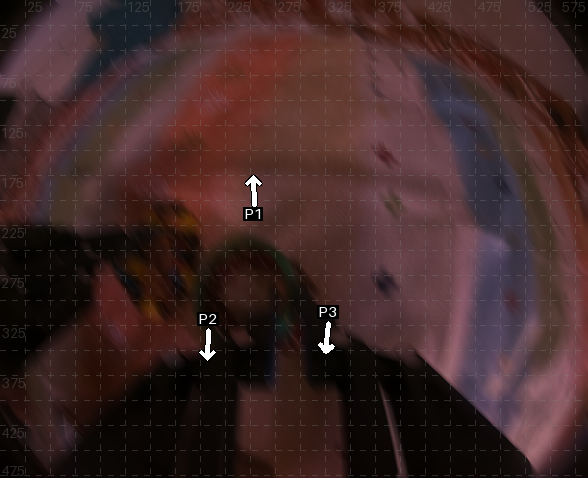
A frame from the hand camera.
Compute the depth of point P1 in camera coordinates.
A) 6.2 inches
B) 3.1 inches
A) 6.2 inches
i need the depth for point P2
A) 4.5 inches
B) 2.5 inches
B) 2.5 inches
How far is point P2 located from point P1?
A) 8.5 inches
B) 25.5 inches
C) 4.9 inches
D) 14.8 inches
C) 4.9 inches
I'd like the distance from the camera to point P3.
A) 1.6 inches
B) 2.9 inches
B) 2.9 inches
